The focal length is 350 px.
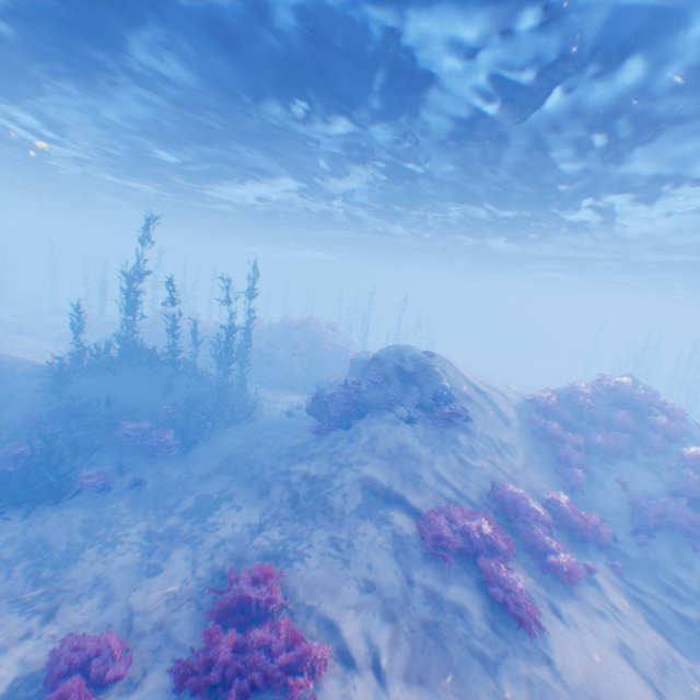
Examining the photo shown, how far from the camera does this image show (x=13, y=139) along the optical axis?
20.0 meters

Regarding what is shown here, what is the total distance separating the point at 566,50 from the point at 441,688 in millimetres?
13567

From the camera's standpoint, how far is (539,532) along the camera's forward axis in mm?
9586

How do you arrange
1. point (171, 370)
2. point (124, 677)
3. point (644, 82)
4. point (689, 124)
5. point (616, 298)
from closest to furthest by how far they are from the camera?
point (124, 677)
point (644, 82)
point (689, 124)
point (171, 370)
point (616, 298)

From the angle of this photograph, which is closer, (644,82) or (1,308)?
(644,82)

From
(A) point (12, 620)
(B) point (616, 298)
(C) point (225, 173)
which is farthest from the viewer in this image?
(B) point (616, 298)

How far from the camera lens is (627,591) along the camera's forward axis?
32.4 feet

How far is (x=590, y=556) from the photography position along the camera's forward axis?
1033cm

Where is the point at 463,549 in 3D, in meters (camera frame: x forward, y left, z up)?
(8.64, -2.79, -4.93)

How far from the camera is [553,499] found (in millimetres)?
11008

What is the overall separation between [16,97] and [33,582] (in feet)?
60.1

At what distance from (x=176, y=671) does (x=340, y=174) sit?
63.0ft

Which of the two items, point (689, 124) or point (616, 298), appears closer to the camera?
point (689, 124)

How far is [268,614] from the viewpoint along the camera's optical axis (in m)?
6.82

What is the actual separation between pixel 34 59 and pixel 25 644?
54.7 feet

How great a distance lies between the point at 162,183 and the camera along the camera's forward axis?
2495cm

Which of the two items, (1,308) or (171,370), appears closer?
(171,370)

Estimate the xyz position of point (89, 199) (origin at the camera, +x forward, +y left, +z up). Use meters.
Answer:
(35.28, 26.30, 15.16)

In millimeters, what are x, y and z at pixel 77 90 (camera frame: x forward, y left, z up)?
(13219, 10306, 9811)

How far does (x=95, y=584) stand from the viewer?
8.73 m

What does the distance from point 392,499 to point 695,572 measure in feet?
31.0

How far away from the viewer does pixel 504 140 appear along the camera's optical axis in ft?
41.0

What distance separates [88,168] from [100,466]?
22190 millimetres
